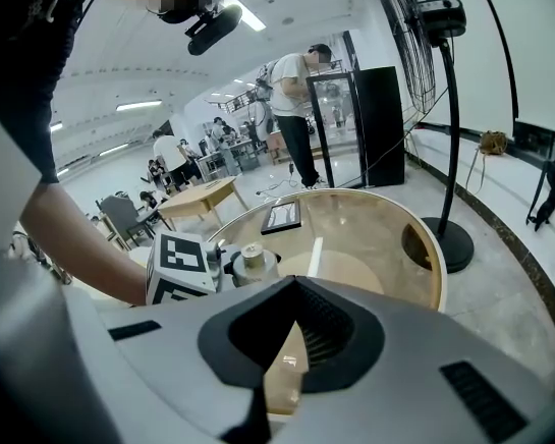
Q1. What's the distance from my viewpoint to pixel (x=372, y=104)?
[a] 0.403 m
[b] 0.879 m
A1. b

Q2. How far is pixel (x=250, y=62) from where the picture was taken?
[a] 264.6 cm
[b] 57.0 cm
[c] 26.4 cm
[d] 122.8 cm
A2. a

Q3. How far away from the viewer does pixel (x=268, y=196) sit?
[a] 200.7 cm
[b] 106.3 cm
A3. a

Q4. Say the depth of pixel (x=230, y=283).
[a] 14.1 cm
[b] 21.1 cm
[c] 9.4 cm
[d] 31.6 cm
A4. b

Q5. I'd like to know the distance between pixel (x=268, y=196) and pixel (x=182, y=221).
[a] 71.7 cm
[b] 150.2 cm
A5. b

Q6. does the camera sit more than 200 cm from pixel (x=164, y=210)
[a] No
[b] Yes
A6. a

